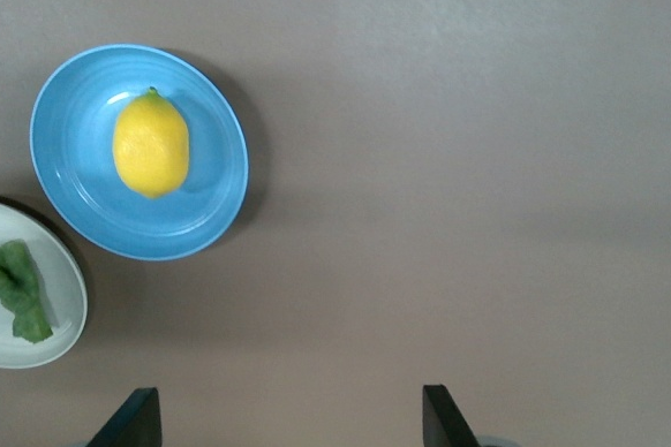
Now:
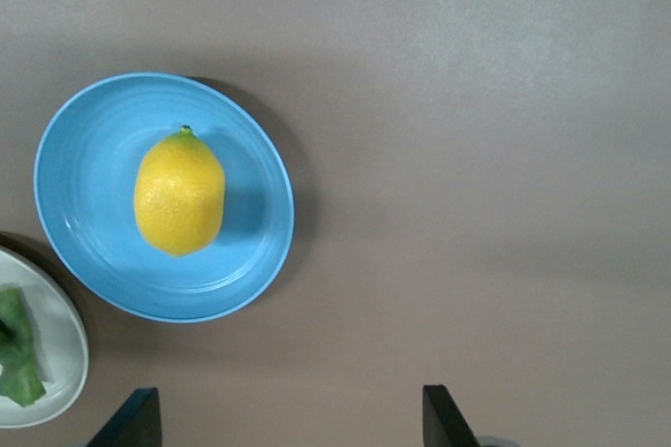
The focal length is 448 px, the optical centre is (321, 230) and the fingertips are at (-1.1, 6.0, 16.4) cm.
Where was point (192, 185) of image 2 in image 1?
[159, 132]
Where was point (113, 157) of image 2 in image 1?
[96, 119]
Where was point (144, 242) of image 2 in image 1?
[123, 187]
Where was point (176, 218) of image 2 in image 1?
[148, 160]
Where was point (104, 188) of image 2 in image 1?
[89, 146]
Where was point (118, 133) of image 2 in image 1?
[99, 99]
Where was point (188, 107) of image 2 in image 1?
[155, 74]
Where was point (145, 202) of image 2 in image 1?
[122, 149]
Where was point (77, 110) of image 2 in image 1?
[64, 78]
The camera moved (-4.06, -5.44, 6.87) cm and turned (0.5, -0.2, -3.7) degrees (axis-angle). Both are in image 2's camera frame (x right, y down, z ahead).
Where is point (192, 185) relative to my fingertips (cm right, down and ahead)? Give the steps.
Same point in image 1: (159, 132)
Lens distortion: small
With the camera's turn undone = (159, 132) rotated by (-0.5, 0.2, 3.7) degrees = (168, 126)
Disparity in y = 126 - 185 = -59 px
Pixels from centre = 126 - 230 = -104 px
Depth = (focal length · move down - pixels from centre · move ahead) / disparity = (448 · (-5.44) - (-104) · 6.87) / (-59) = (-2437.12 - (-714.48)) / (-59) = -1722.64 / (-59) = 29.2 cm
Right of the camera = (x - centre x) · depth / focal length = (192 - 321) · 29.2 / 448 = -8.4 cm
Down from the camera = (y - centre y) · depth / focal length = (185 - 230) · 29.2 / 448 = -2.9 cm
From the fingertips = (right, down, depth) - fingertips = (-8.4, -2.9, 29.2) - (-1.1, 6.0, 16.4) = (-7.3, -8.9, 12.8) cm
If I closed now, would that point be between the fingertips? no
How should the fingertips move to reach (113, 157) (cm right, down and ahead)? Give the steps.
Same point in image 1: (96, 119)
Lens distortion: small
With the camera's turn undone = (96, 119) rotated by (-0.5, 0.2, 3.7) degrees = (106, 109)
Disparity in y = 109 - 157 = -48 px
Pixels from centre = 109 - 230 = -121 px
Depth = (focal length · move down - pixels from centre · move ahead) / disparity = (448 · (-5.44) - (-121) · 6.87) / (-48) = (-2437.12 - (-831.27)) / (-48) = -1605.85 / (-48) = 33.5 cm
Right of the camera ≈ -15.7 cm
Down from the camera ≈ -5.5 cm
From the fingertips = (right, down, depth) - fingertips = (-15.7, -5.5, 33.5) - (-1.1, 6.0, 16.4) = (-14.6, -11.5, 17.1) cm
If I closed now, would that point be between the fingertips? no
